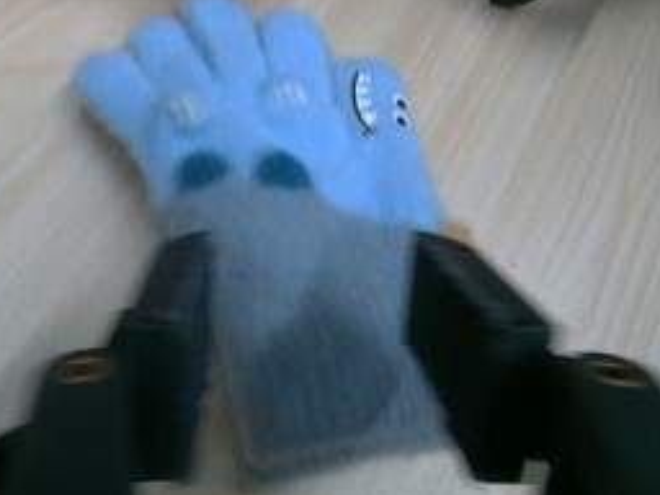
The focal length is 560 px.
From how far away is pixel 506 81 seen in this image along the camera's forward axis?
0.201m

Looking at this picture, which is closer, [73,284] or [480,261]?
[480,261]

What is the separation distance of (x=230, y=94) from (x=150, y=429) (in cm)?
9.8

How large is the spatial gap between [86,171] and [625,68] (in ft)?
0.639

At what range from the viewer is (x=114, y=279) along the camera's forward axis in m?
0.138

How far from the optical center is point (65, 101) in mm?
152

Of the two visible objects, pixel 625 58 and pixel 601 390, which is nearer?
pixel 601 390

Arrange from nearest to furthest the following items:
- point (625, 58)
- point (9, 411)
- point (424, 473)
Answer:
point (9, 411), point (424, 473), point (625, 58)

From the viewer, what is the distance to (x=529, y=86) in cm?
20.3

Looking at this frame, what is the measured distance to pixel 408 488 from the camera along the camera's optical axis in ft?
0.465

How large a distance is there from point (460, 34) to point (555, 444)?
166 millimetres

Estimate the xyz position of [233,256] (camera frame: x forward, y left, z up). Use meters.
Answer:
(0.117, 0.021, -0.002)

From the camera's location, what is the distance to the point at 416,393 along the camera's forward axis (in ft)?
0.355

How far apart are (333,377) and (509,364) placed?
0.039 metres

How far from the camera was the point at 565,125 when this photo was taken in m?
0.201

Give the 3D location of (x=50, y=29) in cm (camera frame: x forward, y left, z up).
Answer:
(15.9, 8.5, 6.6)

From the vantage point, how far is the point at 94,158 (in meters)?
0.148

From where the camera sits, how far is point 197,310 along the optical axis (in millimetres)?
85

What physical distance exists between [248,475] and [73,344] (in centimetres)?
5.3

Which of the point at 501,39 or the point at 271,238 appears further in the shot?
the point at 501,39

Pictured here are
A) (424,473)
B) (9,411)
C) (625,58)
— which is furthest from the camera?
(625,58)

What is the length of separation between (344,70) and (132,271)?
0.082 meters

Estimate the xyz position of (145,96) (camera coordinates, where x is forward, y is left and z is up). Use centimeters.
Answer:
(14.3, 4.9, 4.0)
